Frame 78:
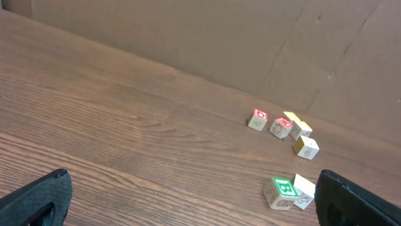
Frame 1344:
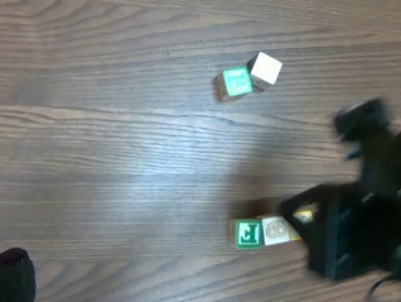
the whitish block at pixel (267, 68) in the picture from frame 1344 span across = 4 cm
